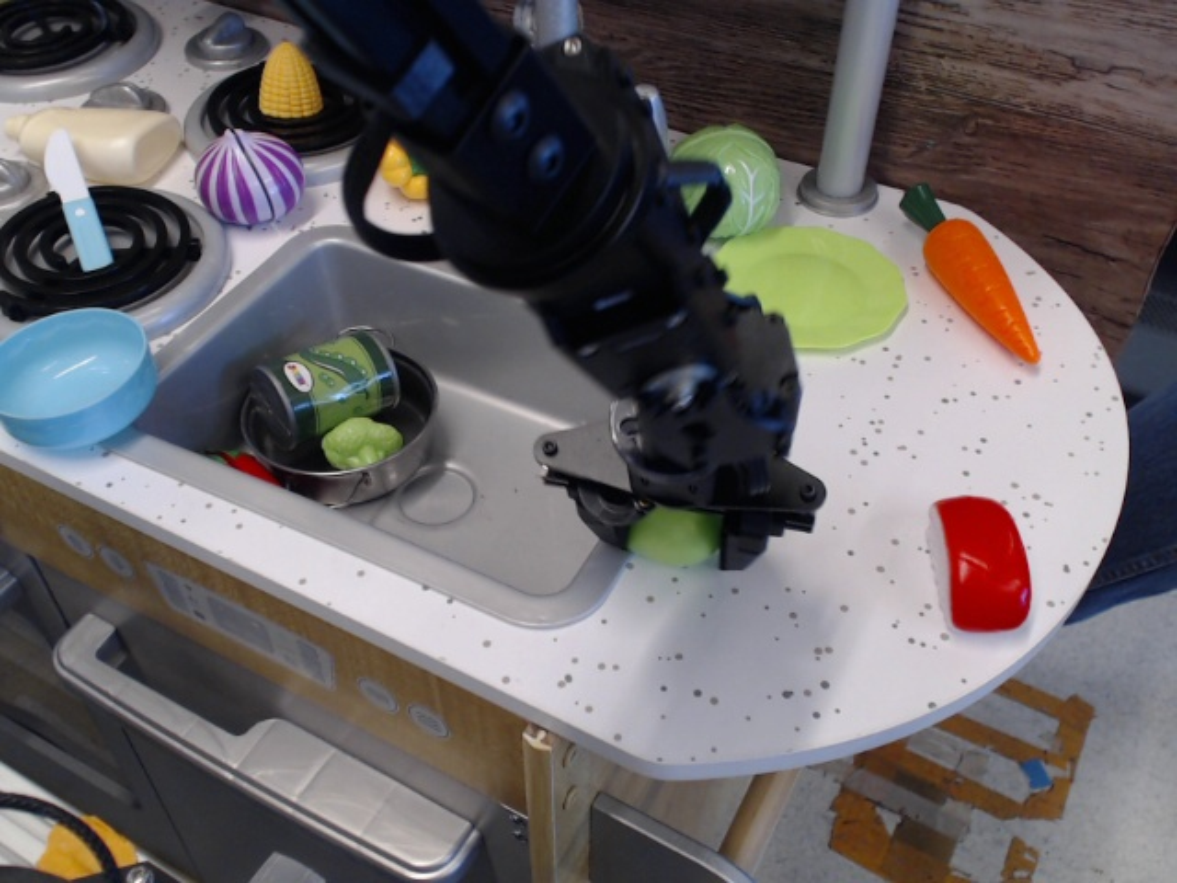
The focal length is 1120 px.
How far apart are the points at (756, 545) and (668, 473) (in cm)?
7.4
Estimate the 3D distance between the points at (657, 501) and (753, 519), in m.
0.036
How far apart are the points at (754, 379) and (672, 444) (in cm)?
3.0
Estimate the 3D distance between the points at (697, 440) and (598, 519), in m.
0.110
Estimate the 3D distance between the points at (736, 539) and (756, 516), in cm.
1.2
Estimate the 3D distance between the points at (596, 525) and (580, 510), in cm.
1.5
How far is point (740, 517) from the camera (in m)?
0.398
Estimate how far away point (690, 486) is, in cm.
36.7
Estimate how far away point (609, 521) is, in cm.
41.1
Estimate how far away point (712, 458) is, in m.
0.324
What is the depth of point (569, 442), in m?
0.396
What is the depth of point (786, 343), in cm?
31.6
